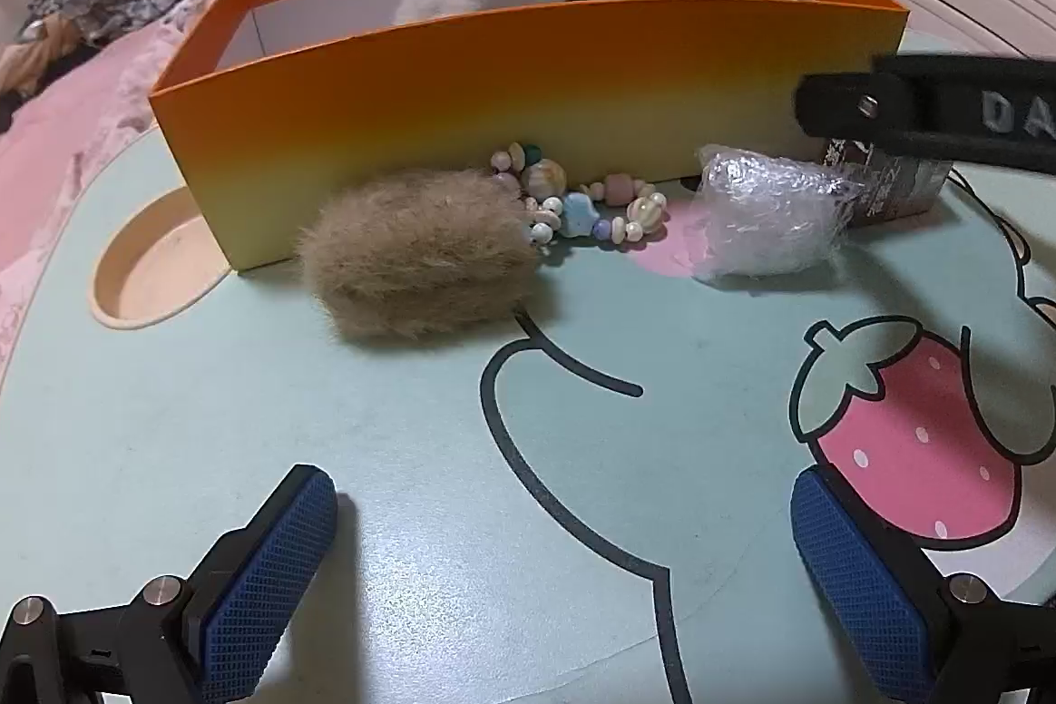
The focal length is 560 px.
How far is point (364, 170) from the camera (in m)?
0.147
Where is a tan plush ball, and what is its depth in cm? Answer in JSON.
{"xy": [406, 253], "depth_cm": 12.8}
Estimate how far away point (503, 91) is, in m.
0.140
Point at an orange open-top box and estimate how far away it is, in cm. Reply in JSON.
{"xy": [295, 93], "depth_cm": 12.1}
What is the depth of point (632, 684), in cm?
9.2
